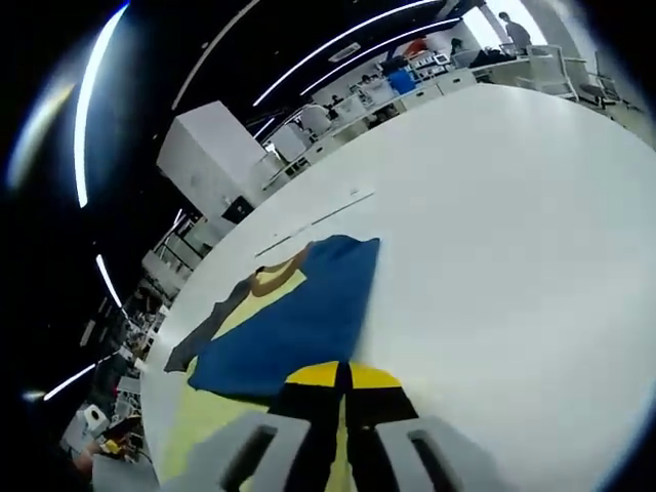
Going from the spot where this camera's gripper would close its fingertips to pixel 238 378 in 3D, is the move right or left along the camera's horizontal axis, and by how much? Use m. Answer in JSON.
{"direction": "left", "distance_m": 0.119}

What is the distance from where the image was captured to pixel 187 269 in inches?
200.62

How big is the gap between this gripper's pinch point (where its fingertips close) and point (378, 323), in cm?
2.7

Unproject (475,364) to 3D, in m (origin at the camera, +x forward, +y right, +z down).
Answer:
(0.086, 0.070, 0.054)

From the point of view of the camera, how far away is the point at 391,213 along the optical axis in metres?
0.24

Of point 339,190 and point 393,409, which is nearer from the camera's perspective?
point 393,409

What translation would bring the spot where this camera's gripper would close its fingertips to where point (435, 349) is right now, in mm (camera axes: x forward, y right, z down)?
(-20, 43, -5)

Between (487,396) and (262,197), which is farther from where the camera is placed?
(262,197)

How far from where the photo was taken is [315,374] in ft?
0.30

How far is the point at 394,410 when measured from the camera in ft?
0.21

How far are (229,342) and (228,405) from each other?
0.326 feet

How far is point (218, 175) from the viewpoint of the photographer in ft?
7.76

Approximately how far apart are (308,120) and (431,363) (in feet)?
13.67

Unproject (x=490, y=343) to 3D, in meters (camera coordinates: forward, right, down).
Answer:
(0.088, 0.080, 0.044)

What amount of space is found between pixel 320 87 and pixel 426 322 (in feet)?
23.15

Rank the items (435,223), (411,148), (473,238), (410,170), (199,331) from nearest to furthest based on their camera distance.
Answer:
(473,238) → (435,223) → (410,170) → (411,148) → (199,331)

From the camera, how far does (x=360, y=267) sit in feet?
0.65

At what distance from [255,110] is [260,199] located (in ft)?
11.45

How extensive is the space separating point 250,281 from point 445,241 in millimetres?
319

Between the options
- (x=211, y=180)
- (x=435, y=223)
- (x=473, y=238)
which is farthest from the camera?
(x=211, y=180)

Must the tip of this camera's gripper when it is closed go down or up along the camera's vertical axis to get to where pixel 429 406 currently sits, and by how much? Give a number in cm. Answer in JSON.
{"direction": "down", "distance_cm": 2.0}

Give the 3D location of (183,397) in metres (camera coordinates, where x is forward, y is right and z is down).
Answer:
(0.242, -0.268, 0.235)

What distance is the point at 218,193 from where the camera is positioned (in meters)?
2.55

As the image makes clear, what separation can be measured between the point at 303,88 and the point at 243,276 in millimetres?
6943

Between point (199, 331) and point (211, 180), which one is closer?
point (199, 331)

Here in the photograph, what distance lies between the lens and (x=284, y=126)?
1.97 metres

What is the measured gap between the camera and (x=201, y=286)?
0.74 metres
